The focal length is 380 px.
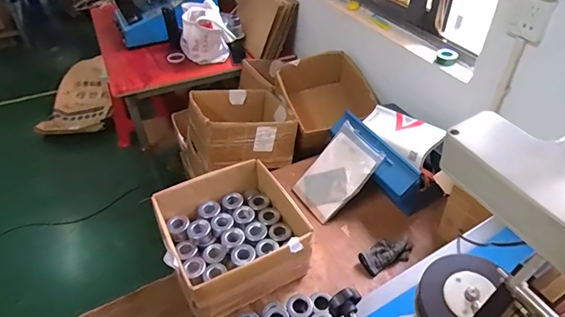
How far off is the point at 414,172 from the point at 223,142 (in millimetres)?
589

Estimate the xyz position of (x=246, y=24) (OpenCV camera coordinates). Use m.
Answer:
(-0.180, -0.673, 1.900)

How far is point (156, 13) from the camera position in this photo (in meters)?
1.933

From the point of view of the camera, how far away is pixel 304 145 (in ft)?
4.386

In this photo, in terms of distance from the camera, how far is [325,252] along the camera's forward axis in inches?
42.18

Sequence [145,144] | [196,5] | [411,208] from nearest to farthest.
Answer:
[411,208], [196,5], [145,144]

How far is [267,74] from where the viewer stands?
184.0 centimetres

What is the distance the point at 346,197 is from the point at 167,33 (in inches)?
53.77

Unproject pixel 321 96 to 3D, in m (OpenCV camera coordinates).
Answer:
(0.168, -0.266, 1.613)

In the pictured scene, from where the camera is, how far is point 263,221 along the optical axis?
106.6 cm

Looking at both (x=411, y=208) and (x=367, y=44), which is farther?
(x=367, y=44)

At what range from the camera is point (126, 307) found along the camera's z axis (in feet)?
3.300

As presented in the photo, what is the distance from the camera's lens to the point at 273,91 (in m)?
1.517

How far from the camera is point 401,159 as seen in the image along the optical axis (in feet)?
3.547

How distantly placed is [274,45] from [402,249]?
3.872 ft

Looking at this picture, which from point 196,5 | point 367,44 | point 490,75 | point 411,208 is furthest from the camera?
point 196,5

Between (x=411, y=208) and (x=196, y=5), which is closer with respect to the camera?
(x=411, y=208)

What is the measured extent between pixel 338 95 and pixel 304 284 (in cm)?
88.3

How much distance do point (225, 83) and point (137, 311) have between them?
1.138 m

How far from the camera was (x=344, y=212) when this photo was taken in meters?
1.147

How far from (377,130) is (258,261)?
591mm

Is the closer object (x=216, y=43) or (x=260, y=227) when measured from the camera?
(x=260, y=227)

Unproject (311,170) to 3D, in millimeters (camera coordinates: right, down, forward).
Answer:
(94, 40, 1222)
